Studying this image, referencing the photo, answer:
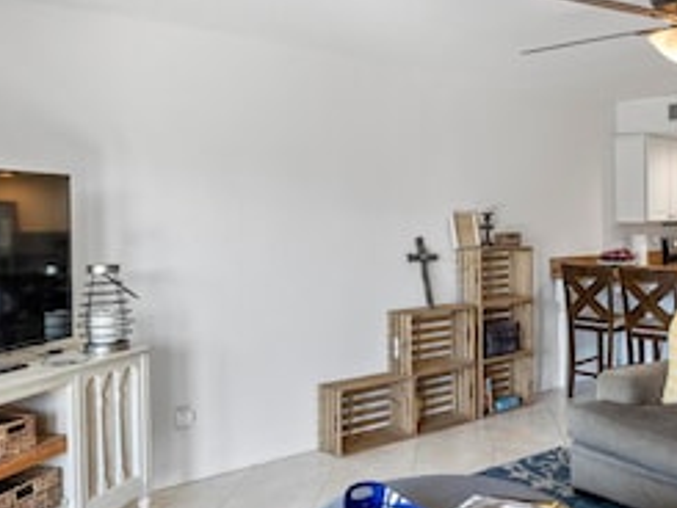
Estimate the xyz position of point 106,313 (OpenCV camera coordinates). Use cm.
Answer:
(-98, 25, 359)

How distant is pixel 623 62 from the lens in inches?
185

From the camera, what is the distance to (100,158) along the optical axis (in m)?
3.87

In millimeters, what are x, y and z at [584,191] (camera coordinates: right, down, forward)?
(2048, -518, 6241)

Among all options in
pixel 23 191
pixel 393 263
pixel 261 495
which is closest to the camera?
pixel 23 191

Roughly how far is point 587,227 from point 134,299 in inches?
151

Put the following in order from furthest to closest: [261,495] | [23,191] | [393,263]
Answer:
1. [393,263]
2. [261,495]
3. [23,191]

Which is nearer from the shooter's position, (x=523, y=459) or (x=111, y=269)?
(x=111, y=269)

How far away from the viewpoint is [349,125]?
474 cm

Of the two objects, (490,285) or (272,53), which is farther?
(490,285)

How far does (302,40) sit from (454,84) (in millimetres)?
1377

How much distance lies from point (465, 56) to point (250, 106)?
1339 millimetres

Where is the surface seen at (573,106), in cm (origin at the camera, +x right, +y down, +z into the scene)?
(193, -121, 615)

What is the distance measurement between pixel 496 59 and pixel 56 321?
2869 mm

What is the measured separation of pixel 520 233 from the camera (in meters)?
5.72

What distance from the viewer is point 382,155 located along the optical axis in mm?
4909

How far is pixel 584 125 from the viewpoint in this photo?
20.4 feet

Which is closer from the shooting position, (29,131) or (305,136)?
(29,131)

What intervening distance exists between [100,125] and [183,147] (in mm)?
419

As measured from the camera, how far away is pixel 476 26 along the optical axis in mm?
3898

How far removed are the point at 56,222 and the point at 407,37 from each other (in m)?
2.01

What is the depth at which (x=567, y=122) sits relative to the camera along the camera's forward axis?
20.0 ft

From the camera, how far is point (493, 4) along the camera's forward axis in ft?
11.5
